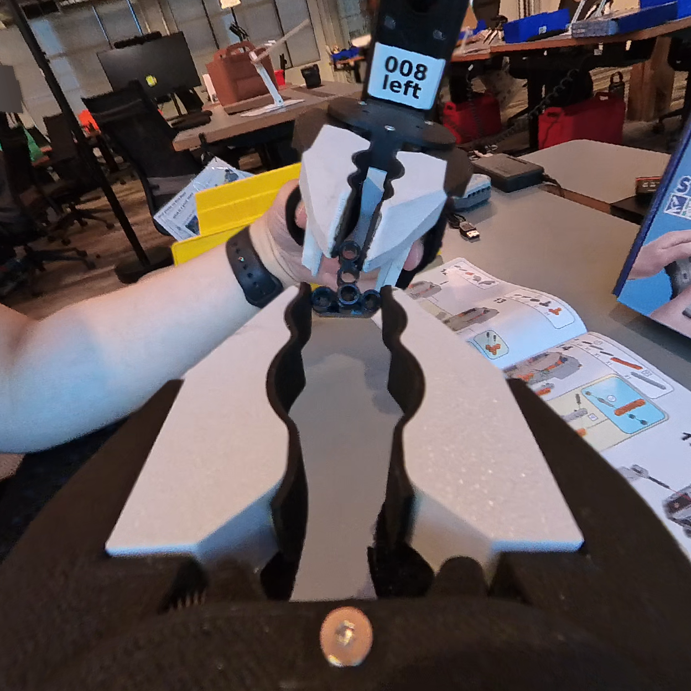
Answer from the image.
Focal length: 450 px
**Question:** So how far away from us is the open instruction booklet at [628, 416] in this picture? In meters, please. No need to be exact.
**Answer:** 0.26 meters.

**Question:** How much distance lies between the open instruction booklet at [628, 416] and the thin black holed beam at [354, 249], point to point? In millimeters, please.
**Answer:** 211 millimeters.

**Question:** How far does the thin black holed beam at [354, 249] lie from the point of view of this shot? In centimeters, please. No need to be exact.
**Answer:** 15 centimeters.

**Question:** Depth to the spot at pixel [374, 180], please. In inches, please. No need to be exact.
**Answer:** 9 inches.

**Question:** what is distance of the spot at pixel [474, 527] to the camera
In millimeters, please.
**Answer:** 66 millimeters.

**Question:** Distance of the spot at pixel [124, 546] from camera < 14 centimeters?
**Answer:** Yes.

